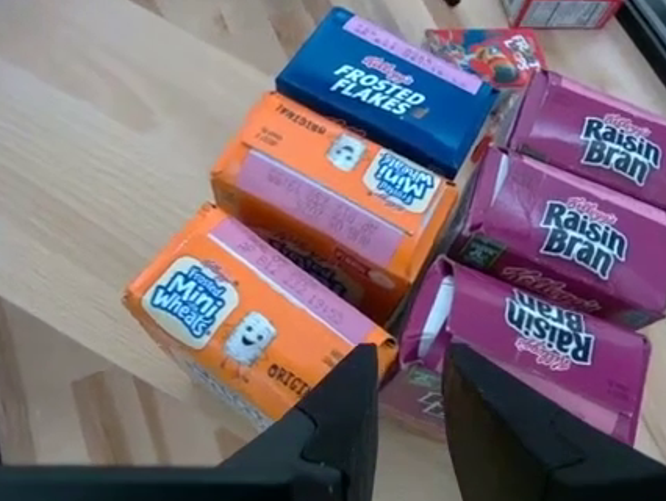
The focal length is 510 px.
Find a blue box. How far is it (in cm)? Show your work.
Location: (360, 75)
Endpoints: (302, 45), (476, 135)
Size in the image = sqrt((476 - 302)^2 + (135 - 45)^2) = 196 px
Actual size: about 7.0 cm
Distance = focal length * actual size / size in the image = 510 * 7.0 / 196 = 18.2 cm
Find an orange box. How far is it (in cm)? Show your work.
Location: (349, 207)
Endpoints: (238, 134), (427, 260)
Size in the image = sqrt((427 - 238)^2 + (260 - 134)^2) = 227 px
Actual size: about 7.2 cm
Distance = focal length * actual size / size in the image = 510 * 7.2 / 227 = 16.2 cm
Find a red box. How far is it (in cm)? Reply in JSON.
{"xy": [579, 18], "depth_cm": 57.6}
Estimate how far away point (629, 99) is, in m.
0.567
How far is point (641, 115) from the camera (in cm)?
18.9
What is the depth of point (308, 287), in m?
0.146
